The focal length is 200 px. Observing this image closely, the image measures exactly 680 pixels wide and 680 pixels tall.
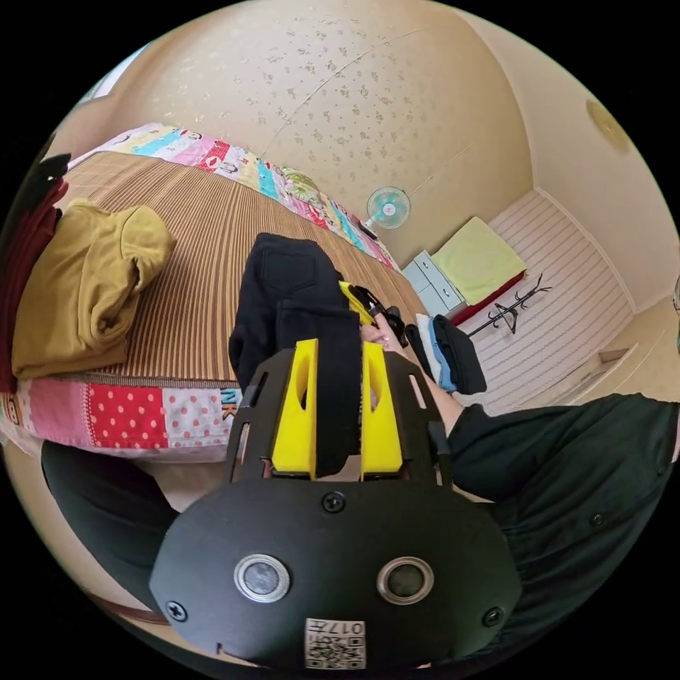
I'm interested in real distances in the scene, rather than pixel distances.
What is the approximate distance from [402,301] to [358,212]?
5.426 feet

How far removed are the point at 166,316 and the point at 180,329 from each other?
0.178 feet

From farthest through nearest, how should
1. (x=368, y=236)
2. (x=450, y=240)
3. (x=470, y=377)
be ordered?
(x=450, y=240) > (x=368, y=236) > (x=470, y=377)

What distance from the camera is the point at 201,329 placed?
0.438m

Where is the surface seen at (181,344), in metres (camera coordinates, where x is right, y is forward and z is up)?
(-0.387, 0.380, 0.009)

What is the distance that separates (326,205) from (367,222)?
70.7 cm

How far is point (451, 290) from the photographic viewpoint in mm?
3054

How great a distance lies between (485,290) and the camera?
9.450ft

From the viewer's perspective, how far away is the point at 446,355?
121.4cm

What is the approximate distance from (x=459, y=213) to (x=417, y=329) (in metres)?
2.950

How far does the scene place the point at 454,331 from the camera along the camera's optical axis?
1.250 m

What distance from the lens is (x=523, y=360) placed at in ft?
8.846

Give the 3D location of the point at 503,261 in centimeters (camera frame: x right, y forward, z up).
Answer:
(272.7, 257.6, 148.5)

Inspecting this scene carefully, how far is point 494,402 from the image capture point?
9.826 ft

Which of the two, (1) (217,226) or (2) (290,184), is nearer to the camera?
(1) (217,226)

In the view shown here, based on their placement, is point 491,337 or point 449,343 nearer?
point 449,343

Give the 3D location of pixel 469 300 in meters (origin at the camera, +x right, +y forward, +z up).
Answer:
(2.191, 3.058, 0.841)

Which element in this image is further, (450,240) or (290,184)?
(450,240)

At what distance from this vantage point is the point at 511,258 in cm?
248.5

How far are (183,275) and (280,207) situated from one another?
996 millimetres

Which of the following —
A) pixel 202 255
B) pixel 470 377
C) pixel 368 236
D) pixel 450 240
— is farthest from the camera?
pixel 450 240

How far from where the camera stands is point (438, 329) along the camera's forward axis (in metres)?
1.256

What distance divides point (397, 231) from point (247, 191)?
2532 millimetres
